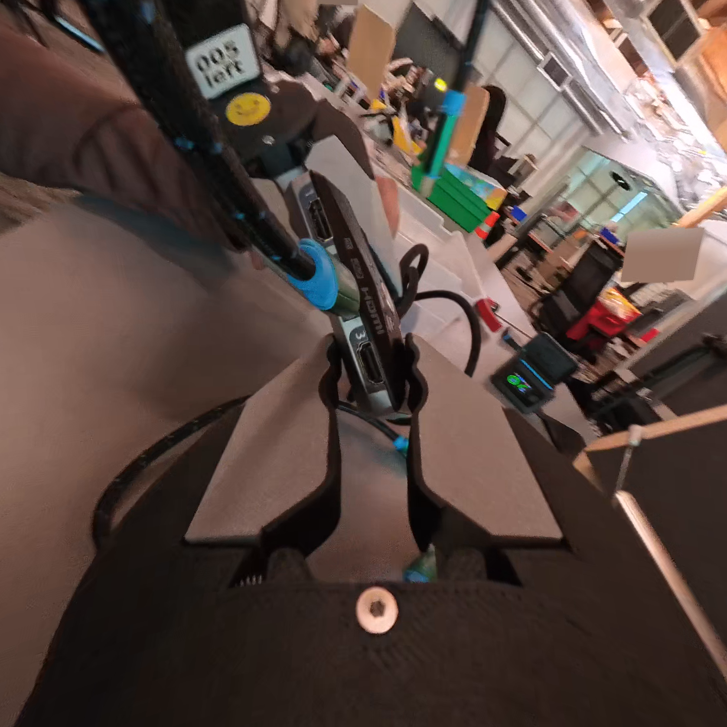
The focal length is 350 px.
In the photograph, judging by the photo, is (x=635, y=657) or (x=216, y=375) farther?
(x=216, y=375)

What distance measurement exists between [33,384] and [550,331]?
2767 mm

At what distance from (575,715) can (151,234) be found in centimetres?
35.9

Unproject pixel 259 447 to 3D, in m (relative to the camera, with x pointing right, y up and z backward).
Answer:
(-0.024, -0.020, -0.082)

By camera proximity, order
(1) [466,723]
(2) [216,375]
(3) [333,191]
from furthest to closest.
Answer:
(2) [216,375] → (3) [333,191] → (1) [466,723]

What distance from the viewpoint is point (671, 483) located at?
231 mm

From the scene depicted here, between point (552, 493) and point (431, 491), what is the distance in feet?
0.082

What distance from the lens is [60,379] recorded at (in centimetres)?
18.7

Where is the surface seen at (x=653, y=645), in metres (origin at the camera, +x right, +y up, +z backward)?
(0.042, -0.040, -0.048)

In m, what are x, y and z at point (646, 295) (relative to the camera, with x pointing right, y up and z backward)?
(3.405, 0.820, -4.088)

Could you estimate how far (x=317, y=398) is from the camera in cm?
9.8

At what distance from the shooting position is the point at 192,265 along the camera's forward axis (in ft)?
0.991

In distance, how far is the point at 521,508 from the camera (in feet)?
0.220

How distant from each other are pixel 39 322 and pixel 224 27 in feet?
0.598

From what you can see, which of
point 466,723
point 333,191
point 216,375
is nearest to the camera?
point 466,723

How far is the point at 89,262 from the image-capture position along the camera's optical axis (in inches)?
9.67

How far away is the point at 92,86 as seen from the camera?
271mm

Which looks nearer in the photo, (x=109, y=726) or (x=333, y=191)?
(x=109, y=726)

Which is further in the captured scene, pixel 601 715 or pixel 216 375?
pixel 216 375

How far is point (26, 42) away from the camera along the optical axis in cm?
26.5

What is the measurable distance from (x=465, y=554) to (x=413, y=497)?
1.9 centimetres

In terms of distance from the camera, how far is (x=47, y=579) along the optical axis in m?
0.138

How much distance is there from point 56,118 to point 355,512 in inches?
13.79
